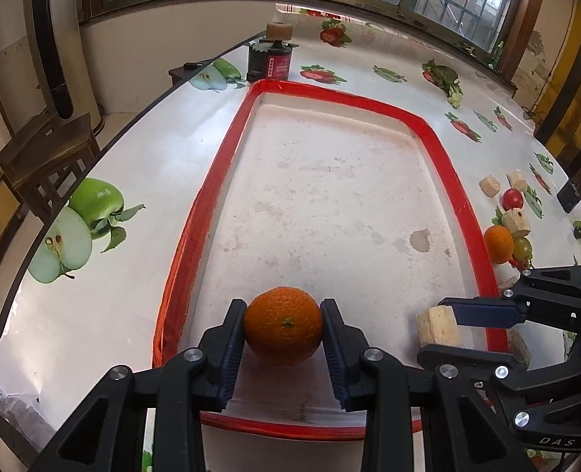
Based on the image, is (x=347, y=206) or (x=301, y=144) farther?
(x=301, y=144)

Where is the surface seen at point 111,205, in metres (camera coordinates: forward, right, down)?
(0.155, -0.132, -0.023)

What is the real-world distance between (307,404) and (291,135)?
220 millimetres

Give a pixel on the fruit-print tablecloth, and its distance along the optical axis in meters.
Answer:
(100, 313), 0.117 meters

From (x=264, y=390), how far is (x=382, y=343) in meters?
0.074

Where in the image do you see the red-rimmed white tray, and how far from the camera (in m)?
(441, 151), 0.229 m

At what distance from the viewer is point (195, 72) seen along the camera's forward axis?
0.271 meters

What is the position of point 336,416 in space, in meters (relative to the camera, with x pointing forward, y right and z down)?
(0.111, 0.026, 0.096)

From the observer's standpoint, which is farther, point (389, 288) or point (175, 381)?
point (389, 288)

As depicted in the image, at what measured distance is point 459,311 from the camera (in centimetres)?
12.6

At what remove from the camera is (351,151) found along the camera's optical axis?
23.4cm

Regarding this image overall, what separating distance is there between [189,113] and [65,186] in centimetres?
145.9

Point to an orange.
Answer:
(284, 324)

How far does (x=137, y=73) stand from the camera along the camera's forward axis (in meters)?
1.237

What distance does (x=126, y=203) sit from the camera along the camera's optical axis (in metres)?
0.161

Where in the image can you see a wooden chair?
(46,155)

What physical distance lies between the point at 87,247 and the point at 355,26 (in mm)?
659

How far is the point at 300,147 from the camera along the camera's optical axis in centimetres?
22.5

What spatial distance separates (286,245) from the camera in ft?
0.542

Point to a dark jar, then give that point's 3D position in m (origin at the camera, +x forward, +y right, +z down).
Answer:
(269, 61), at (0.270, -0.024, -0.223)

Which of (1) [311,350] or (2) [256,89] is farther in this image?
(2) [256,89]

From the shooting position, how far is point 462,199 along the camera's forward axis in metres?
0.192
